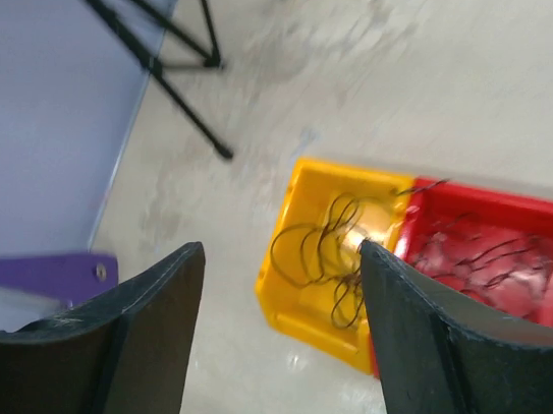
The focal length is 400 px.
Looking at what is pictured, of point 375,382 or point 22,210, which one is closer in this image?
point 375,382

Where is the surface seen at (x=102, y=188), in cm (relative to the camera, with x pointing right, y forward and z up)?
(-31.7, 73.3, 3.3)

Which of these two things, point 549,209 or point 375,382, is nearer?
point 549,209

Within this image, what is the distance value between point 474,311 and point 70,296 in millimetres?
577

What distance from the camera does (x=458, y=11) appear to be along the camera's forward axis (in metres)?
0.431

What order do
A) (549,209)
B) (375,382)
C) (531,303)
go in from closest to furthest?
(549,209), (531,303), (375,382)

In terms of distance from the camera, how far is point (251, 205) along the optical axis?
51.7cm

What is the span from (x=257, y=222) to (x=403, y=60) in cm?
25.8

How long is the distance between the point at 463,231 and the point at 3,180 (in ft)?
2.084

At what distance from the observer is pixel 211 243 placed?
53.7 centimetres

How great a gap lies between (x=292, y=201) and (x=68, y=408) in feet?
1.110

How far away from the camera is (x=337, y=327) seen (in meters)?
0.401

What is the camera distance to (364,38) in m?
0.487

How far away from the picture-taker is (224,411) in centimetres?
46.6

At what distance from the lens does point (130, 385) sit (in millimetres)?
81

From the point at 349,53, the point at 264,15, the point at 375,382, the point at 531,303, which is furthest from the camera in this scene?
the point at 264,15

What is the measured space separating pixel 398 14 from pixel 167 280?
1.558ft

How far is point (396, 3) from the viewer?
18.68 inches

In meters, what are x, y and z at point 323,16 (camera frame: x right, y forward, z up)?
(0.063, 0.529, 0.255)

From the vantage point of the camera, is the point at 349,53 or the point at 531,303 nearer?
the point at 531,303

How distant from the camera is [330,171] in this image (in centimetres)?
37.8

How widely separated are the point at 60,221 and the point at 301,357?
19.30 inches

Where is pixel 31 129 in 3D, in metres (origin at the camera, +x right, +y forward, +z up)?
(-0.381, 0.622, 0.120)
